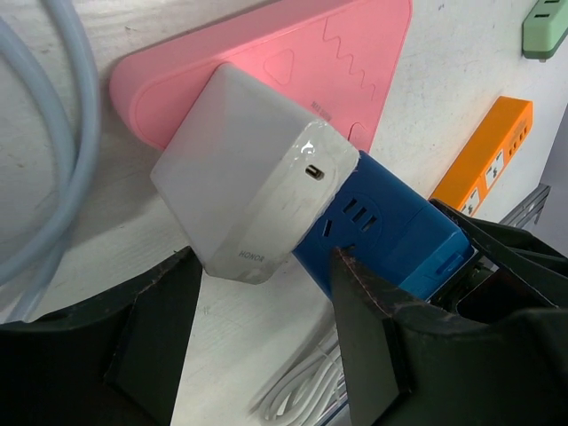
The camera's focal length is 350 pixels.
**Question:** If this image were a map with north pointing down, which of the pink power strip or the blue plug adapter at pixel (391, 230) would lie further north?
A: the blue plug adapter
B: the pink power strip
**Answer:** A

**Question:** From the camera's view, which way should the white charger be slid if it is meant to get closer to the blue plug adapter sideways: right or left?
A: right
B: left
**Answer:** A

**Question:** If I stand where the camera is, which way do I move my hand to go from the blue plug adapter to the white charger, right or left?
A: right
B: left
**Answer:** B

